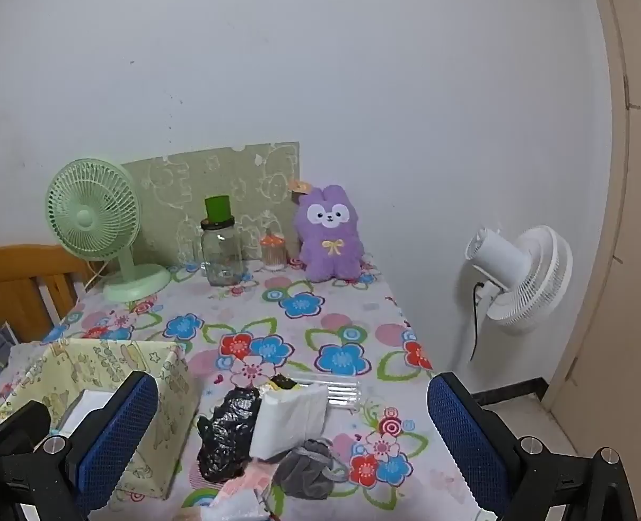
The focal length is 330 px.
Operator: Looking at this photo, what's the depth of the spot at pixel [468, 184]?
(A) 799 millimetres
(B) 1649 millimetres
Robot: A
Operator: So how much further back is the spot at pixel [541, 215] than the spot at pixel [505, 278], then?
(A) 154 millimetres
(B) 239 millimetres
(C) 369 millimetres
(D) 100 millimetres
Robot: A
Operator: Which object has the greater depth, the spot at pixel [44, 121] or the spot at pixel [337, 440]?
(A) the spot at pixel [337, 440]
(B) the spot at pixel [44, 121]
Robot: B
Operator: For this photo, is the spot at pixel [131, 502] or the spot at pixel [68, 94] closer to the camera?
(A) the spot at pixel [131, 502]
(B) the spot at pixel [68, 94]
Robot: A
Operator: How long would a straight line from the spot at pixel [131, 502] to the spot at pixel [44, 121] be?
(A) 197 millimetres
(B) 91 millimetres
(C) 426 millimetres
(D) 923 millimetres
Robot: D
